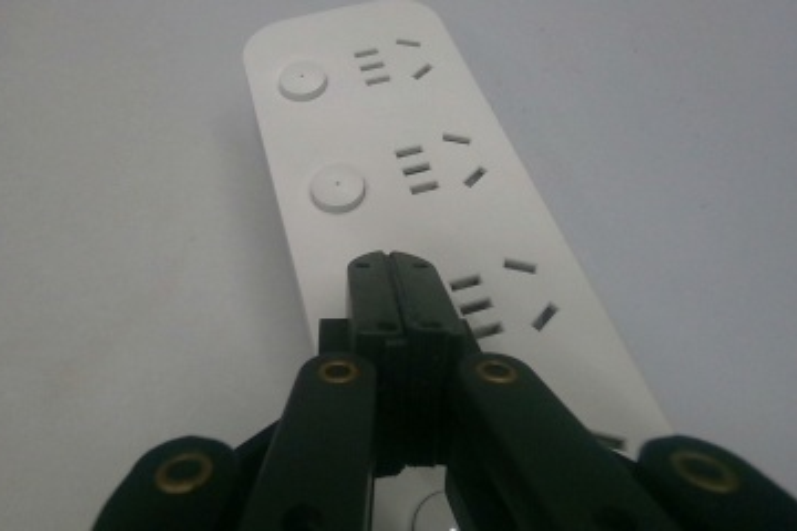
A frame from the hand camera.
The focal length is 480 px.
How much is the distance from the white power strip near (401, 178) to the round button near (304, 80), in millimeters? Between the white power strip near (401, 178) and the round button near (304, 80), the distance is 45 mm.
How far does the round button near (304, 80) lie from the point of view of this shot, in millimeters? From the lens, the round button near (304, 80) is about 146 mm away.
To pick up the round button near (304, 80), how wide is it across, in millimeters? Side to side, the width of the round button near (304, 80) is about 14 mm.
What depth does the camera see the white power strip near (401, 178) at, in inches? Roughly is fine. The white power strip near (401, 178) appears at a camera distance of 5 in.
